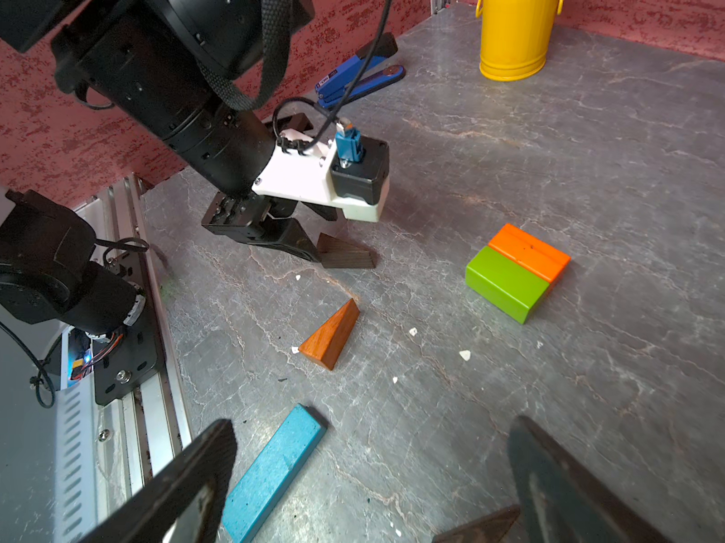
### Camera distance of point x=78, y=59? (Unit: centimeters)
~15.3 centimeters

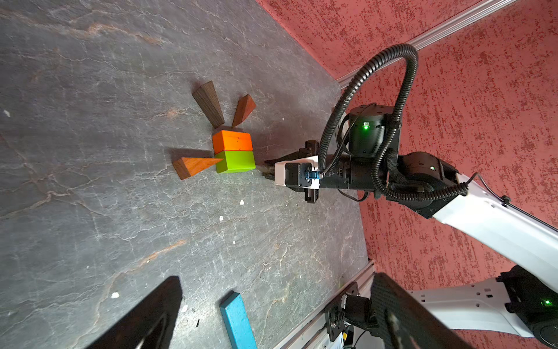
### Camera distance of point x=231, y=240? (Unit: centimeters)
~31.6 centimeters

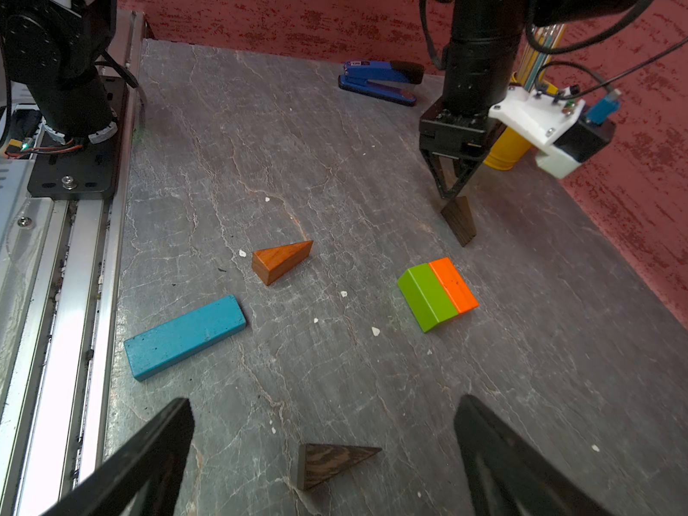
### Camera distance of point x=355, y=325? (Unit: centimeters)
~29.9 centimeters

